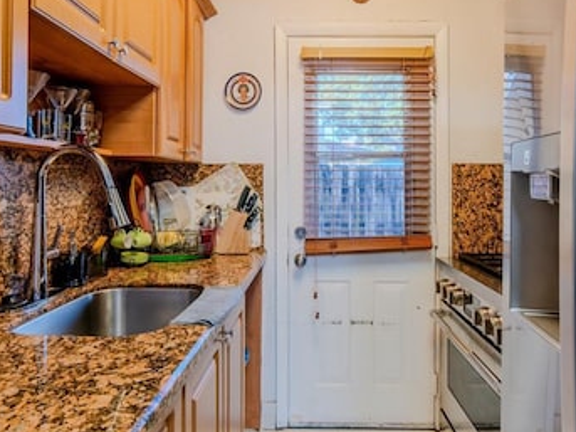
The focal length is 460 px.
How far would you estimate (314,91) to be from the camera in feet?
7.94

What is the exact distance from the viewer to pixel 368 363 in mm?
2496

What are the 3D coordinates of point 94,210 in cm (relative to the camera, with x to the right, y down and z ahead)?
(-86, -3, 199)

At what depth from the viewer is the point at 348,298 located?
8.13 feet

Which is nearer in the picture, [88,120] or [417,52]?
[88,120]

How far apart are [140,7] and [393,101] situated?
138cm

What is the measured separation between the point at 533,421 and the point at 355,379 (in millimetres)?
1464

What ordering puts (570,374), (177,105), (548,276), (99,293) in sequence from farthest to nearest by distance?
(177,105) > (99,293) > (548,276) > (570,374)

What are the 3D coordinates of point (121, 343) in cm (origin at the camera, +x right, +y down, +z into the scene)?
(-37, 28, 100)

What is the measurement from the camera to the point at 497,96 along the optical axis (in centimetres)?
242

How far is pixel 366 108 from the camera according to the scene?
2416 mm

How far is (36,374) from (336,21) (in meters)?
2.18

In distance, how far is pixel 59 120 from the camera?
1548 mm

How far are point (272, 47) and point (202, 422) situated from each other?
1.90m

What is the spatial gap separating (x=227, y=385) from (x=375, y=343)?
1.25 metres

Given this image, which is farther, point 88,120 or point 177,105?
point 177,105

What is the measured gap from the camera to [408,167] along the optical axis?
2.43 metres

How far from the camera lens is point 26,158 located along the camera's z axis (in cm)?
149

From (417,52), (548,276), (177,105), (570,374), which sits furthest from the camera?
(417,52)

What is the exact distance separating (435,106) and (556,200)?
4.79ft

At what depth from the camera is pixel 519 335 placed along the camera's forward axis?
3.93 feet

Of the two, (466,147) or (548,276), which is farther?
(466,147)

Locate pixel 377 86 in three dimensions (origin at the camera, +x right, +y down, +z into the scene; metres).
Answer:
(0.46, -0.69, 2.41)
